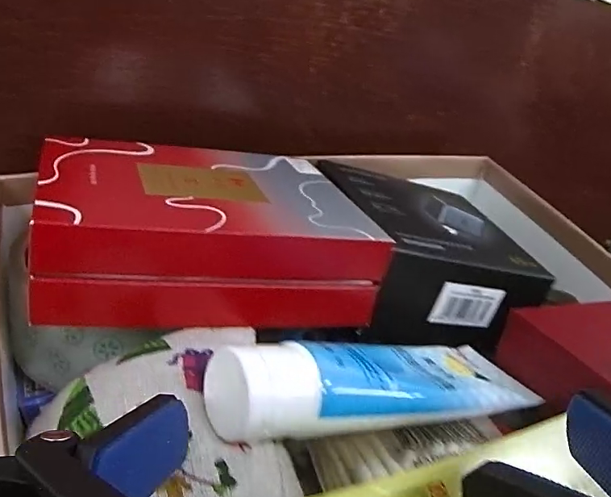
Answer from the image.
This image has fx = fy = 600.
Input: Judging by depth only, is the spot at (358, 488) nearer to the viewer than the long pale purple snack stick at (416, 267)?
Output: Not in this picture
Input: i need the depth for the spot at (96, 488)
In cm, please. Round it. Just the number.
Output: 8
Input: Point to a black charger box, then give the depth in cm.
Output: (437, 255), 25 cm
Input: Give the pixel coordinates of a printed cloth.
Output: (209, 482)
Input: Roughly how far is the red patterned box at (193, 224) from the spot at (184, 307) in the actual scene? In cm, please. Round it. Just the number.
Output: 3
